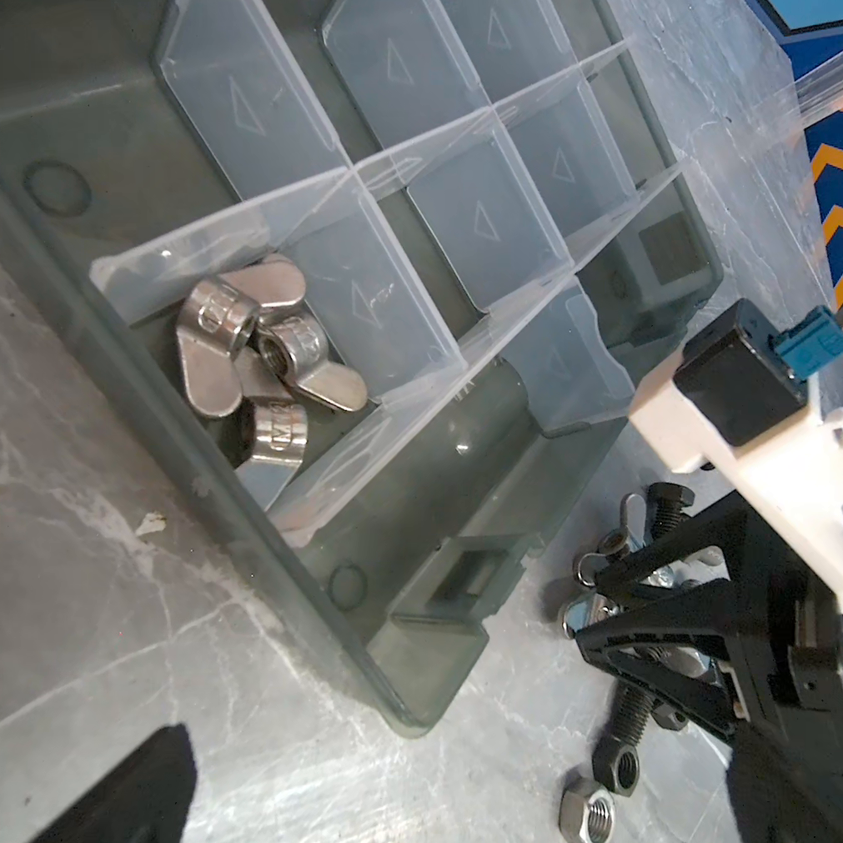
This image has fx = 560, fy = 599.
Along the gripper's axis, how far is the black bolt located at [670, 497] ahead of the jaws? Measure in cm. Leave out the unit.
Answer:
20.6
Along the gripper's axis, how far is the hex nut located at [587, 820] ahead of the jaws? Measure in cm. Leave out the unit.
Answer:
8.3
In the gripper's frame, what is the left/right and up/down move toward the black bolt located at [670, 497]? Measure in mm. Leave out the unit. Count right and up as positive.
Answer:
120, -82
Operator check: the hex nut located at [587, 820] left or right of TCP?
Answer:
right
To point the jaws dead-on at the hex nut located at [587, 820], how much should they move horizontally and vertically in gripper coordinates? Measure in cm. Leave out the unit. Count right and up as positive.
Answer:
5.4, -15.5
